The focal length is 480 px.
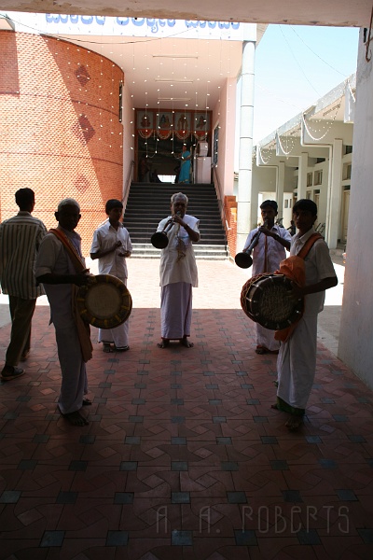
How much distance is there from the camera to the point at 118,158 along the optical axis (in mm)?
16484

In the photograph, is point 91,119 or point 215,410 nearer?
point 215,410

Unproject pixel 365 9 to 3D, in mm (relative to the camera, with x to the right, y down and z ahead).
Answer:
(1525, -2305, 4102)

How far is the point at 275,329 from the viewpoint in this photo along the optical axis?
11.3 ft

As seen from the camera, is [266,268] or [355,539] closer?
[355,539]

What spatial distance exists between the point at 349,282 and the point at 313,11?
2519mm

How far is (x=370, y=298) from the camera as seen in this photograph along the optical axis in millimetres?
4355

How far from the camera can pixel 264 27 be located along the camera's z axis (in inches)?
563

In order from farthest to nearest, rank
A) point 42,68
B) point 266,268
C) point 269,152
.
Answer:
1. point 269,152
2. point 42,68
3. point 266,268

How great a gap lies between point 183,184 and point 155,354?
15082mm

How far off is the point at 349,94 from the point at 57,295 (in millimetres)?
10409

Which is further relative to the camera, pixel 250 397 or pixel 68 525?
pixel 250 397

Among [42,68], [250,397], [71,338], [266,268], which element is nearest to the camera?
[71,338]

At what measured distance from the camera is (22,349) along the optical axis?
4.59 meters

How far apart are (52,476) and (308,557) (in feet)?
5.02

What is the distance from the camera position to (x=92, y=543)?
2.34 metres

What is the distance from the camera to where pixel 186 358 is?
5.24 metres

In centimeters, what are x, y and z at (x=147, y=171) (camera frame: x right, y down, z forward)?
(-181, -508, 2247)

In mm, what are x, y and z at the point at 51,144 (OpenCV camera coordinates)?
(-3730, -3756, 13297)

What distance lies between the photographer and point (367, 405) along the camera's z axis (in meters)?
4.04

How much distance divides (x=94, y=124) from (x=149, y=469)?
13020mm

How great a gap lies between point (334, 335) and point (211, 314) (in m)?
1.94

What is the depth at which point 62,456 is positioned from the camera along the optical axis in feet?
10.3
